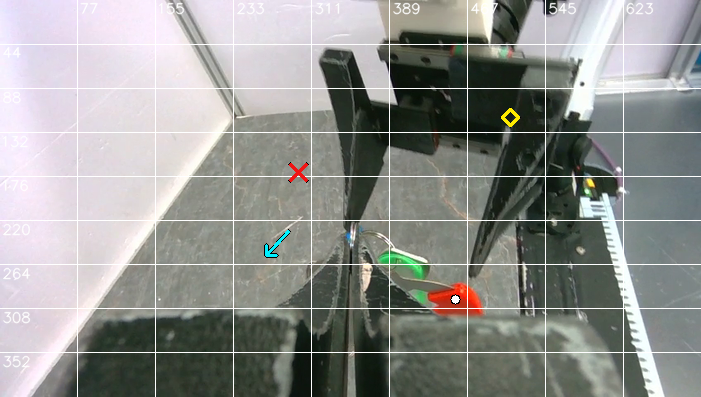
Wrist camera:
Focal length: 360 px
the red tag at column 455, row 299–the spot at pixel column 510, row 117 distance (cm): 10.7
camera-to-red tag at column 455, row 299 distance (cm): 16.7
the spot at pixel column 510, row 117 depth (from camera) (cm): 20.0
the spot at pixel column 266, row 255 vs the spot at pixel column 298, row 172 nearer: spot at pixel column 266, row 255
